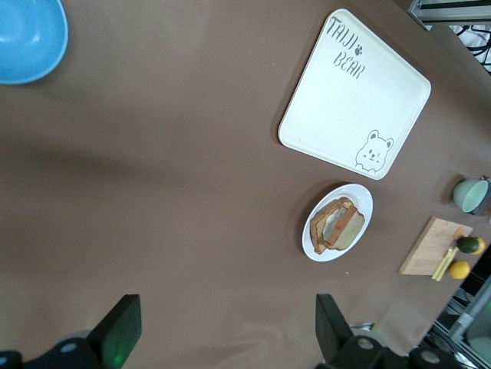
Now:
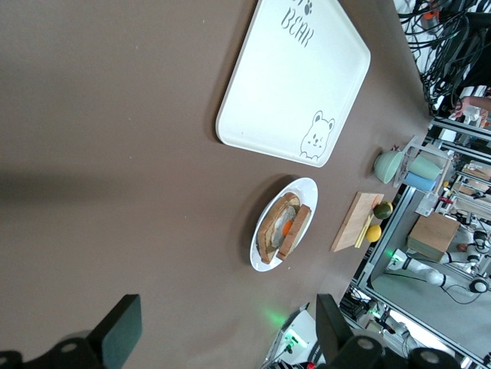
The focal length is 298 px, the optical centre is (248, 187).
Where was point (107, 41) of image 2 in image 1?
[214, 77]
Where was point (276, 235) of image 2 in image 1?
[328, 229]
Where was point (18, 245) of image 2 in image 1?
[155, 186]
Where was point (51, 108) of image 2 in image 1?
[182, 112]
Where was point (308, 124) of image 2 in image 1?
[363, 140]
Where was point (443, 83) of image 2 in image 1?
out of view
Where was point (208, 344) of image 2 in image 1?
[263, 315]
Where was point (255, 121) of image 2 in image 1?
[311, 132]
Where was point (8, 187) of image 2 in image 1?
[156, 152]
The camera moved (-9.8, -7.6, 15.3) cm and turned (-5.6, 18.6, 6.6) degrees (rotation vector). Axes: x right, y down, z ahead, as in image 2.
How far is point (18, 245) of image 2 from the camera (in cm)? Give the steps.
In image 1: (155, 186)
Lens distortion: small
With the camera's turn undone = (155, 186) rotated by (5.6, -18.6, -6.6) degrees = (30, 173)
Shift in y = 173 - 245 = -72 px
Pixels from centre = 173 - 187 = -14 px
Depth = (focal length * move down - pixels from centre * move ahead) / shift = (298 * (-7.6) - (-14) * 15.3) / (-72) = (-2264.8 - (-214.2)) / (-72) = -2050.6 / (-72) = 28.5 cm
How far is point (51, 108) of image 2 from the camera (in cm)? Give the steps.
In image 1: (182, 112)
Lens distortion: small
With the camera's turn undone = (182, 112) rotated by (5.6, -18.6, -6.6) degrees = (52, 82)
Shift in y = 82 - 108 = -26 px
Pixels from centre = 82 - 187 = -105 px
Depth = (focal length * move down - pixels from centre * move ahead) / shift = (298 * (-7.6) - (-105) * 15.3) / (-26) = (-2264.8 - (-1606.5)) / (-26) = -658.3 / (-26) = 25.3 cm
